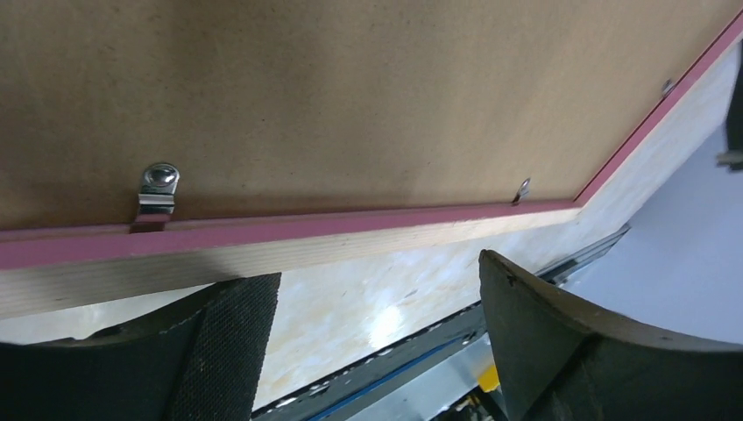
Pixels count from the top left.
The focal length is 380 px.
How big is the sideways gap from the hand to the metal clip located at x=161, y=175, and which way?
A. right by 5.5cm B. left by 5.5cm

B. left by 5.5cm

